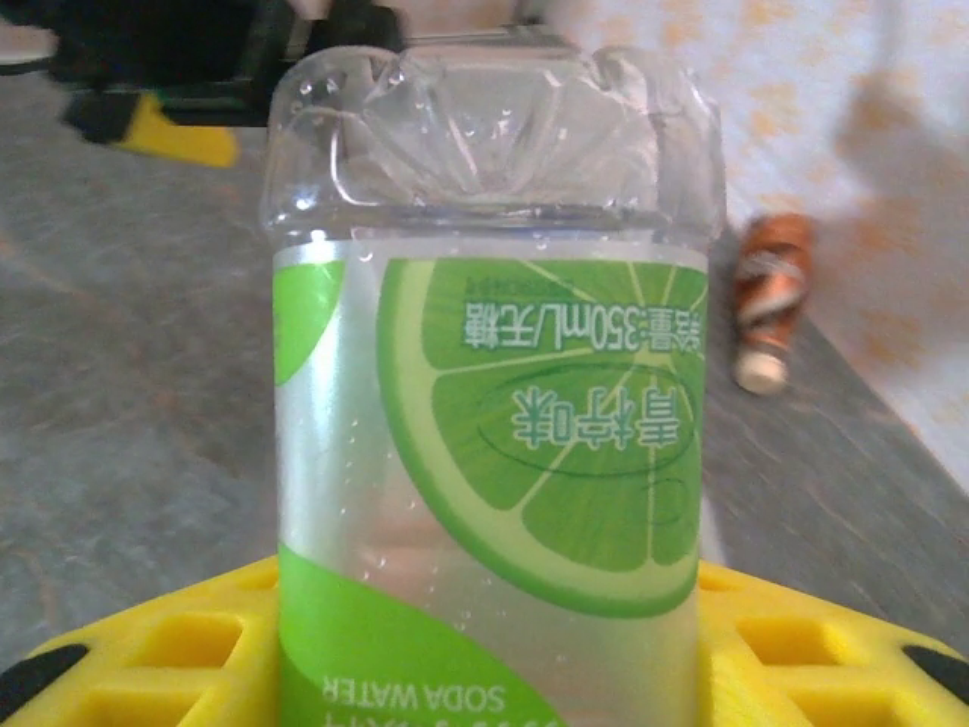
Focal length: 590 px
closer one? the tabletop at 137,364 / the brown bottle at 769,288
tabletop

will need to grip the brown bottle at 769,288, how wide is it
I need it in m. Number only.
0.05

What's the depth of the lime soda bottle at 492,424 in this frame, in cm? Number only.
6

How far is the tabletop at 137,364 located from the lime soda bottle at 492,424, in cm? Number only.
38

